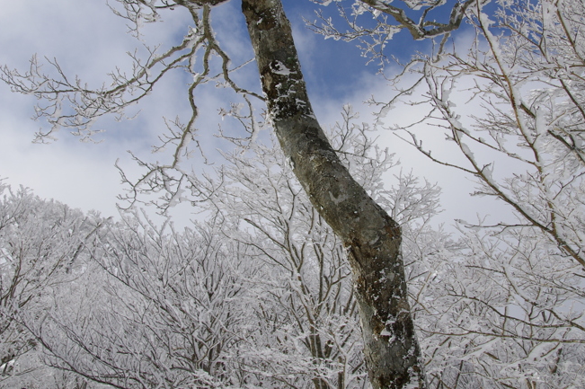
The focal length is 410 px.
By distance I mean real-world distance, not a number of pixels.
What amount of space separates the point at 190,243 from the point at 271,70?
5.17m

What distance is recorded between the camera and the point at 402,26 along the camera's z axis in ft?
9.57

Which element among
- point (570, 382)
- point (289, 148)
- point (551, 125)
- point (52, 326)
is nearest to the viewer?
point (551, 125)

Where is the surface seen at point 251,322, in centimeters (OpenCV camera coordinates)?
(-63, 203, 680)

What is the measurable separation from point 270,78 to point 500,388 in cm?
613

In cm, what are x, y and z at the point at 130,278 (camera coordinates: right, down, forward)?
(-239, 123, 637)

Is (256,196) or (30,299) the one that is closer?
(256,196)

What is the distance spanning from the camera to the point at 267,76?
2226 millimetres

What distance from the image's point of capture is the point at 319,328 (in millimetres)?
4609

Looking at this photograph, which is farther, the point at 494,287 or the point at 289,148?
the point at 494,287

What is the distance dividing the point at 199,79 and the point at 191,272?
3740 millimetres

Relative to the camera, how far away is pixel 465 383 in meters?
8.13

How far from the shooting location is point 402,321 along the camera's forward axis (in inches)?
64.4

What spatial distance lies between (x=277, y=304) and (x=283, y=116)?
5.04 m

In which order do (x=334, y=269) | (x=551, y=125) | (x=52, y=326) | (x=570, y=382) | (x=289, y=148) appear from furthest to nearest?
1. (x=52, y=326)
2. (x=334, y=269)
3. (x=570, y=382)
4. (x=289, y=148)
5. (x=551, y=125)

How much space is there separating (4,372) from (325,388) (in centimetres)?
758

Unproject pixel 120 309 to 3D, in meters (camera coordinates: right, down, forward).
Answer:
(-2.74, 1.82, 6.97)

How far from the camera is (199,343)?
6.27 meters

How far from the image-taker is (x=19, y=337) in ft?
27.5

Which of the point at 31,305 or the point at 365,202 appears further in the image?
the point at 31,305

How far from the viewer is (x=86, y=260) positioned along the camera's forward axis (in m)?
12.4

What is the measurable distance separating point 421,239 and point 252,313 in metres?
3.41

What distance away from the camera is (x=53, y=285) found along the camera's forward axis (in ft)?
31.9
